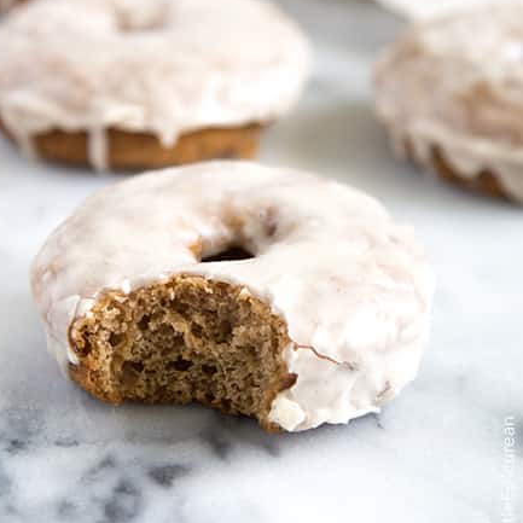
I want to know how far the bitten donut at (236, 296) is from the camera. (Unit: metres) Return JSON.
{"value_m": 0.489}
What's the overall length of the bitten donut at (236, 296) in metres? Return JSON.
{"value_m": 0.089}
